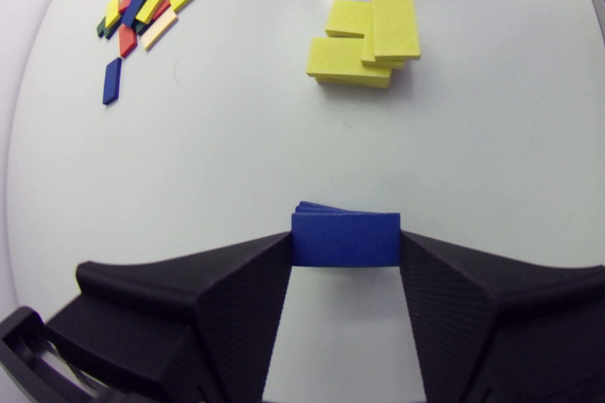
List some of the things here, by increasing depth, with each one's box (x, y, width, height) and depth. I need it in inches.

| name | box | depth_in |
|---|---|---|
| yellow block | [361, 16, 44, 53] | 5.1 |
| yellow block | [306, 37, 85, 45] | 5.4 |
| yellow block | [141, 8, 37, 42] | 7.5 |
| red block | [118, 24, 20, 34] | 7.8 |

